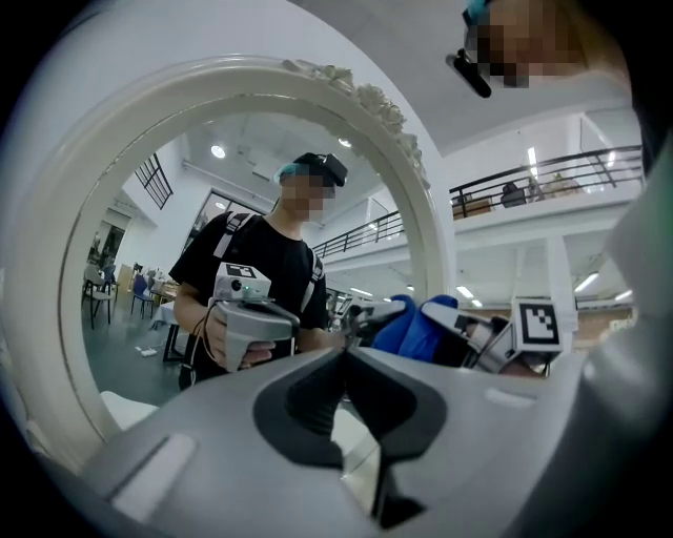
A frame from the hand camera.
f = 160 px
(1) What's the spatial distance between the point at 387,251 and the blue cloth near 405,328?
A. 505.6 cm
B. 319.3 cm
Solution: B. 319.3 cm
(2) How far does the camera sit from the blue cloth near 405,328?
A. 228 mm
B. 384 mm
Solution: A. 228 mm
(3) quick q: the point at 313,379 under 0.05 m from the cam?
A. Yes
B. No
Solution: B. No
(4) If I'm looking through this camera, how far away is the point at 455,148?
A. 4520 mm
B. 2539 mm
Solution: B. 2539 mm
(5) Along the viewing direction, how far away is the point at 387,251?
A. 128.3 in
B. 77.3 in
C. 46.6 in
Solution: A. 128.3 in
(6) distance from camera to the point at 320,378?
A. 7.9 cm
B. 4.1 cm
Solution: A. 7.9 cm
